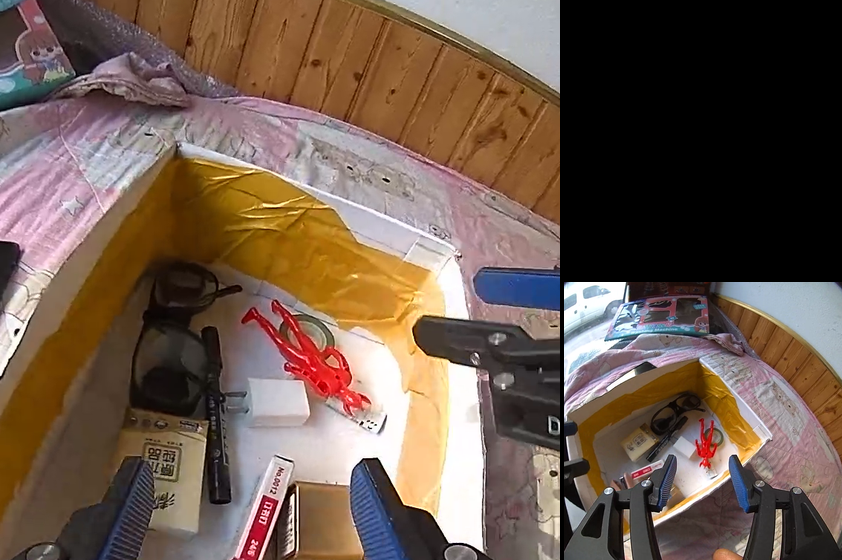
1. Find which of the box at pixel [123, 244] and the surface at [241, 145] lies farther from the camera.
The surface at [241, 145]
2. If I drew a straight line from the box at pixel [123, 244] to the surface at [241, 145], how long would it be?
About 0.352 metres
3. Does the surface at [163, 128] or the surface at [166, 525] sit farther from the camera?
The surface at [163, 128]
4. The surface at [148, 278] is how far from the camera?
About 0.361 metres
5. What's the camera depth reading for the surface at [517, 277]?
About 0.197 metres
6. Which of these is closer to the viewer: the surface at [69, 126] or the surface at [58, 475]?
The surface at [58, 475]
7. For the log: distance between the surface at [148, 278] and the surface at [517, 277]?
About 0.274 metres
